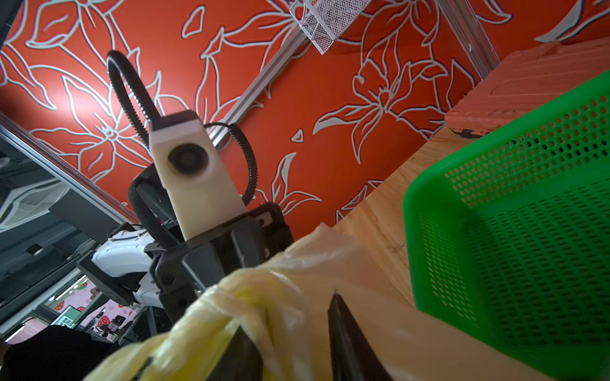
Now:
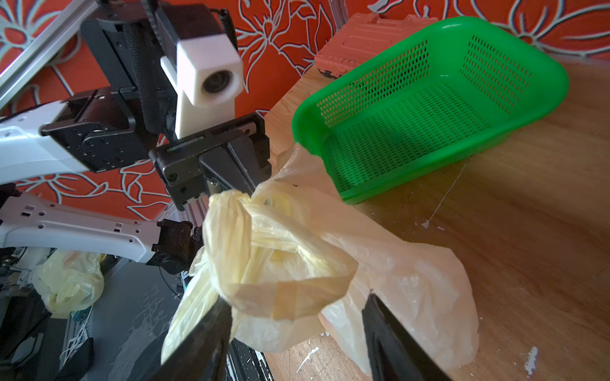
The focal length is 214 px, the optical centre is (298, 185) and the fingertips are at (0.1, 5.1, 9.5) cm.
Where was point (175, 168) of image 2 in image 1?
[166, 269]
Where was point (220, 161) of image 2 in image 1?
[204, 261]
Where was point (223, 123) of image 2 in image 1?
[240, 214]
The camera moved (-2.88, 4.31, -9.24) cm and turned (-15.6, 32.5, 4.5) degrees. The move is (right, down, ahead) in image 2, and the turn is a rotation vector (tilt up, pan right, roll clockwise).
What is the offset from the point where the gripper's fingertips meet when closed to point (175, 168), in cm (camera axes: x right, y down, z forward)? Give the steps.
Same point in image 1: (166, 269)
Lens distortion: small
Corrected for the turn = (166, 269) rotated by (15.6, -32.5, -4.5) degrees = (-82, 270)
Disparity in x = -82 − 175 = -257 px
Pixels from centre = -82 − 298 = -380 px
Depth = (focal length × move right − pixels from centre × move ahead) / disparity = (214 × (-2.88) − (-380) × (-9.24)) / (-257) = (-616.32 − 3511.2) / (-257) = -4127.52 / (-257) = 16.1 cm
Right of the camera = (x − centre x) × depth / focal length = (175 − 298) × 16.1 / 214 = -9.3 cm
Down from the camera = (y − centre y) × depth / focal length = (168 − 185) × 16.1 / 214 = -1.3 cm
Offset = (right, down, depth) − fingertips = (-9.3, -1.3, 16.1) − (0.1, 5.1, 9.5) = (-9.4, -6.4, 6.6) cm
If I closed now, would that point be between the fingertips? no
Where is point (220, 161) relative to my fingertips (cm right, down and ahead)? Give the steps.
Same point in image 1: (204, 261)
Lens distortion: small
Corrected for the turn = (204, 261) rotated by (15.6, -32.5, -4.5) degrees = (11, 240)
Disparity in x = 11 − 220 = -209 px
Pixels from centre = 11 − 298 = -287 px
Depth = (focal length × move right − pixels from centre × move ahead) / disparity = (214 × (-2.88) − (-287) × (-9.24)) / (-209) = (-616.32 − 2651.88) / (-209) = -3268.2 / (-209) = 15.6 cm
Right of the camera ≈ -5.7 cm
Down from the camera ≈ -1.6 cm
Offset = (right, down, depth) − fingertips = (-5.7, -1.6, 15.6) − (0.1, 5.1, 9.5) = (-5.8, -6.7, 6.1) cm
If I closed now, would that point be between the fingertips? no
